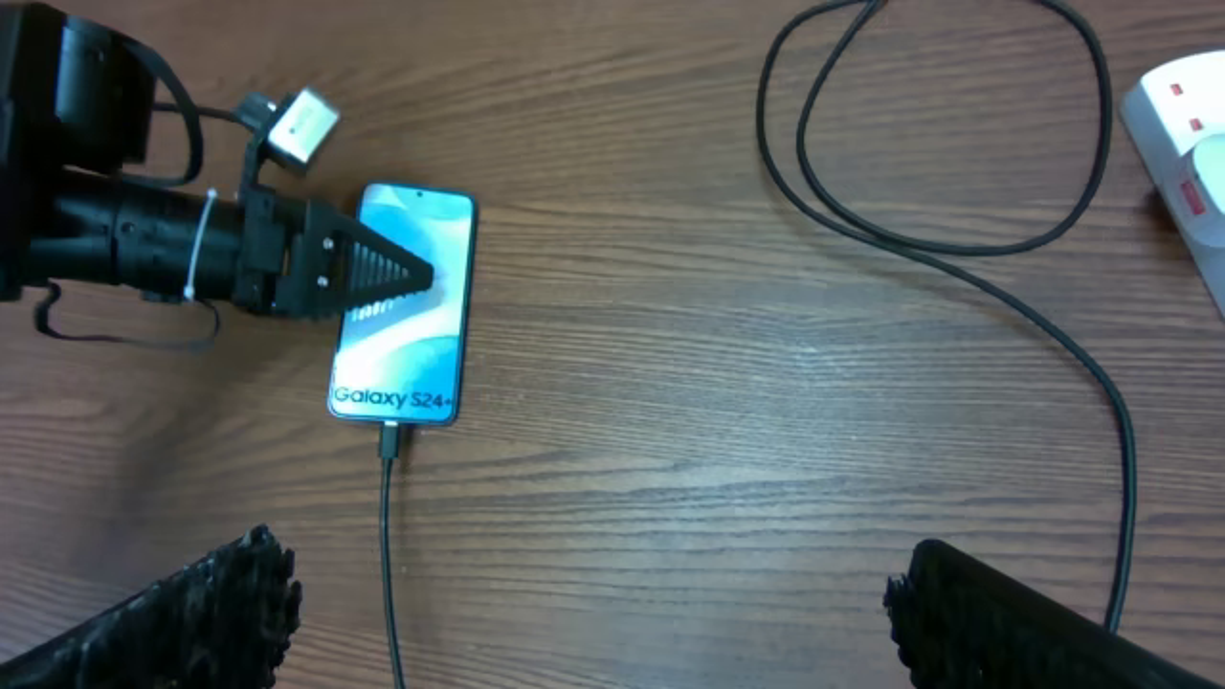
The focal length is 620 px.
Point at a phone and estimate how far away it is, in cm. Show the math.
Location: (397, 364)
Edge pixels: (391, 421), (414, 186)
Span in pixels = sqrt((414 - 391)**2 + (421 - 186)**2) = 236 px
Physical span ~ 15.7 cm
Depth = focal length * physical span / span in pixels = 620 * 15.7 / 236 = 41.2 cm
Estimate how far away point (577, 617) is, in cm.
34.7
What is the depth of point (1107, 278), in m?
0.330
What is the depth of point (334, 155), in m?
0.475
